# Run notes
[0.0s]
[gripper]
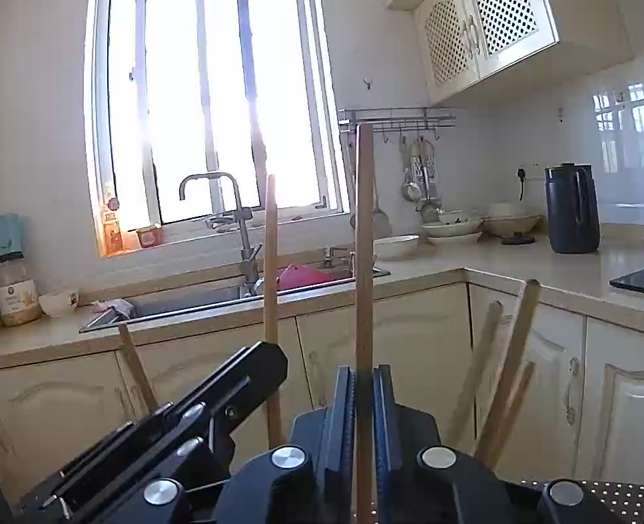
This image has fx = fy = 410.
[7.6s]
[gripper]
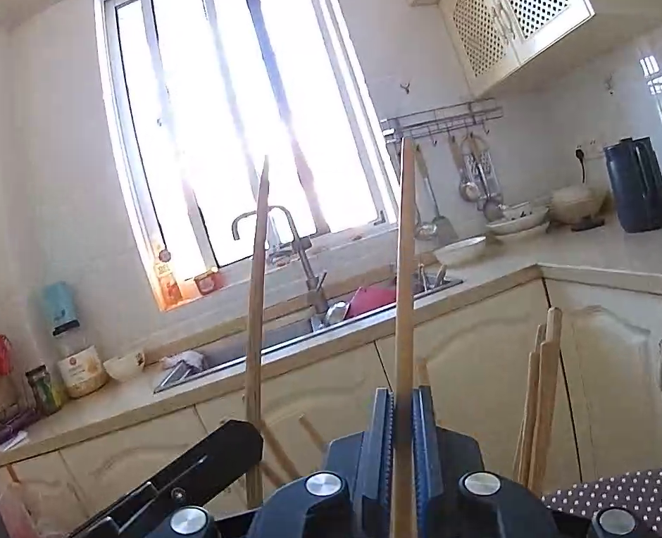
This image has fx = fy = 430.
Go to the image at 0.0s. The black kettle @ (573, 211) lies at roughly 2.8 feet from the camera.
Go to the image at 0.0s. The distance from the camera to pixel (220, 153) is 4.8 feet.
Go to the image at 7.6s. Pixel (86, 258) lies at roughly 4.4 feet from the camera.
